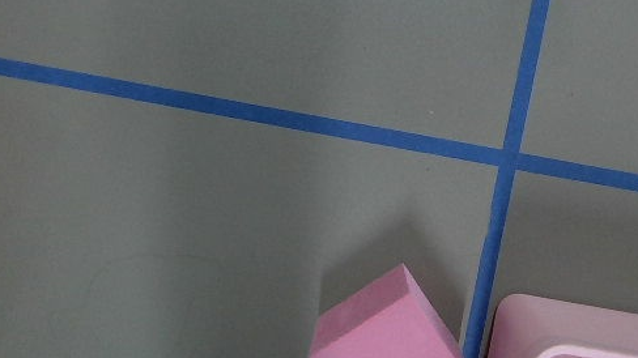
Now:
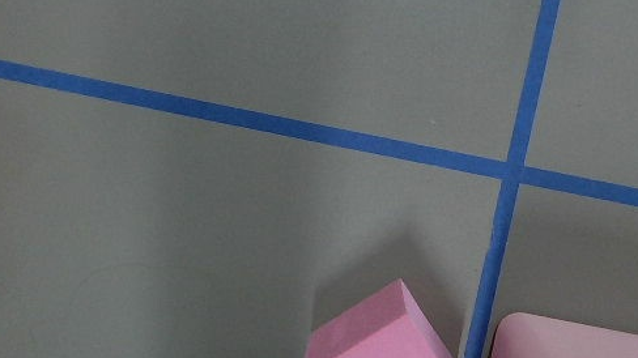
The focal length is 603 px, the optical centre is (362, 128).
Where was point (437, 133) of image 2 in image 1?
[435, 123]
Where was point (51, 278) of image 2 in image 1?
[67, 270]
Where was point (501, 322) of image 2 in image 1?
[500, 303]
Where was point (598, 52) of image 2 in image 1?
[588, 43]
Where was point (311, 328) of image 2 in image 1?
[318, 313]
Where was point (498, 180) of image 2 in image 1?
[495, 167]
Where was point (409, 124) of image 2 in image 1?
[409, 115]
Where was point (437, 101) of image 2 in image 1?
[435, 92]
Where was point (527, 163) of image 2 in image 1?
[522, 151]
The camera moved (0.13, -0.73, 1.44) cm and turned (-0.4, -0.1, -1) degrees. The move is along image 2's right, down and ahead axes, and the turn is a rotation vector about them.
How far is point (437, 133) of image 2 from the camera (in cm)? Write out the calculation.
In image 1: (435, 123)
Lens distortion: small
Without the rotation = (435, 123) rotated by (0.4, 0.1, 1) degrees = (436, 120)
Parallax in y = 120 - 133 = -13 px
Pixels from centre = 120 - 128 = -8 px
Depth = (focal length · move down - pixels from centre · move ahead) / parallax = (603 · (-0.73) - (-8) · 1.44) / (-13) = (-440.19 - (-11.52)) / (-13) = -428.67 / (-13) = 33.0 cm
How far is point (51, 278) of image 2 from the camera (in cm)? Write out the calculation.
In image 1: (67, 270)
Lens distortion: small
Without the rotation = (67, 270) rotated by (0.4, 0.1, 1) degrees = (66, 260)
Parallax in y = 260 - 278 = -18 px
Pixels from centre = 260 - 128 = 132 px
Depth = (focal length · move down - pixels from centre · move ahead) / parallax = (603 · (-0.73) - 132 · 1.44) / (-18) = (-440.19 - 190.08) / (-18) = -630.27 / (-18) = 35.0 cm
